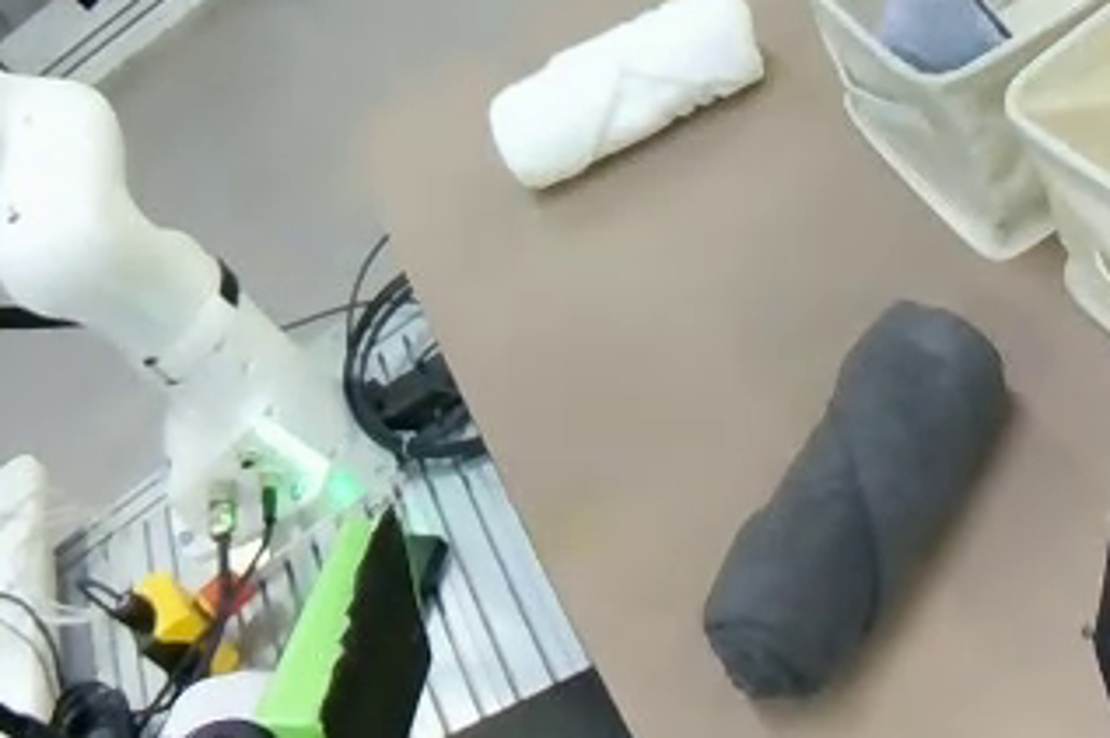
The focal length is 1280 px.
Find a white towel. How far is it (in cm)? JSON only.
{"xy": [688, 54], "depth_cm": 92.7}
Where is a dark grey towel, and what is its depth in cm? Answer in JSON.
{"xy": [877, 484], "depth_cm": 58.0}
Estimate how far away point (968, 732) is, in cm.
54.2
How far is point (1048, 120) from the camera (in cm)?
64.3
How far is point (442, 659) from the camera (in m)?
0.888
